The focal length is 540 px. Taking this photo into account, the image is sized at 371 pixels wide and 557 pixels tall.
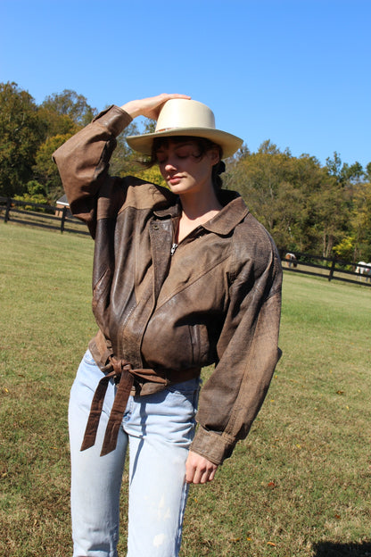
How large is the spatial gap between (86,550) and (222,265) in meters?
1.28

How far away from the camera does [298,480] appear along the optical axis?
4199 mm

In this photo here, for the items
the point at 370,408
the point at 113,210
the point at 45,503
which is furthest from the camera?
the point at 370,408

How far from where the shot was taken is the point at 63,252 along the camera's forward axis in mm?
17094

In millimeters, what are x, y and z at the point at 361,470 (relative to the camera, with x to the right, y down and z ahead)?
(1500, 1636, 4570)

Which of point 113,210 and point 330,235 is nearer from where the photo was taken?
point 113,210

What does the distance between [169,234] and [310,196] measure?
5677cm

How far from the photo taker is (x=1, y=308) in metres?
7.88

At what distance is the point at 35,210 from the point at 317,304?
124 ft

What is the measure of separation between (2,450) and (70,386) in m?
1.50

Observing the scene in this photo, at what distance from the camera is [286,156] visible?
6838 centimetres

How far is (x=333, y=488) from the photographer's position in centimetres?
419

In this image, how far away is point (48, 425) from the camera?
4371mm

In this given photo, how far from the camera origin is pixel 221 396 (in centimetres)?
203

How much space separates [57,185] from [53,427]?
196 feet

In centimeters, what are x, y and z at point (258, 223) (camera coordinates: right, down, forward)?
(31, -23, 226)

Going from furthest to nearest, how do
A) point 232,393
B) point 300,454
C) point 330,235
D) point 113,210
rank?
point 330,235, point 300,454, point 113,210, point 232,393

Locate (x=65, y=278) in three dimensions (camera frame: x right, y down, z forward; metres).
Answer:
(-2.68, -0.01, 11.98)

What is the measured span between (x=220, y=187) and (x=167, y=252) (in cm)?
50

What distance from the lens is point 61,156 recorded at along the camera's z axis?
7.98 feet

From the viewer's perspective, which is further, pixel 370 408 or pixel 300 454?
pixel 370 408

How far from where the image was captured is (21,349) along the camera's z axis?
20.3 ft

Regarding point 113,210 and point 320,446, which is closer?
point 113,210
